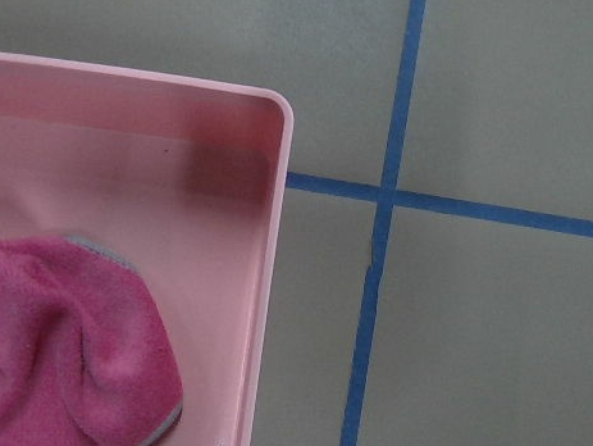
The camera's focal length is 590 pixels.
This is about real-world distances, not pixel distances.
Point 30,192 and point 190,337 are 0.136 m apart.
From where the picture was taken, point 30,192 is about 0.366 m away.
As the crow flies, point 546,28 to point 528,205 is 0.116 m.
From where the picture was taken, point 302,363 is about 0.369 m away.
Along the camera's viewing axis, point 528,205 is 0.380 m out.
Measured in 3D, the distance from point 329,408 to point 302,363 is 0.032 m.
